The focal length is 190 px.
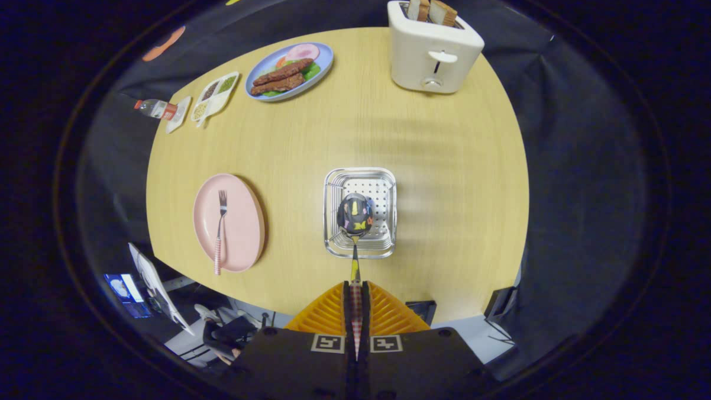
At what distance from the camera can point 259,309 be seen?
0.880m

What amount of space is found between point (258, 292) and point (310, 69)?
54.7 cm

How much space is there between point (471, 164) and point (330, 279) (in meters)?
0.336

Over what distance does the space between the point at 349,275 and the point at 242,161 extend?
1.049ft

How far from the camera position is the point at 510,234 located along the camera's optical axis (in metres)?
0.262

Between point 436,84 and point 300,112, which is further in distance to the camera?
point 300,112

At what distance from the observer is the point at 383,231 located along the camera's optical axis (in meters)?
0.288

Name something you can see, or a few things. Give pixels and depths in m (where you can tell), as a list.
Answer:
- small bottle (155, 109)
- white toaster (433, 50)
- pink plate (229, 222): 0.321 m
- worktop (394, 133): 0.292 m
- divided snack tray (216, 96)
- wire cutlery holder (383, 212)

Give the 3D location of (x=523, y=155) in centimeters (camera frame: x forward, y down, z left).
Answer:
(25.7, -10.4, -33.5)

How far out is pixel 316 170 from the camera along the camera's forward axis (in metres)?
0.308

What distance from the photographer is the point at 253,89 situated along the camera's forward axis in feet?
0.960

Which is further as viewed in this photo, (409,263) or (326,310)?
(409,263)

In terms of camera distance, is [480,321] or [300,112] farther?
[480,321]

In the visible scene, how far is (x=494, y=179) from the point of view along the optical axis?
10.59 inches

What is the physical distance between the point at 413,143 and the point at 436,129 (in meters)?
0.054

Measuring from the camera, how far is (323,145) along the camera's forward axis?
306 millimetres

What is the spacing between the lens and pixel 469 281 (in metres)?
0.271

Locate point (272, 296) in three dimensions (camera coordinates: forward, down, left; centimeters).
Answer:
(32.3, 22.9, 17.6)
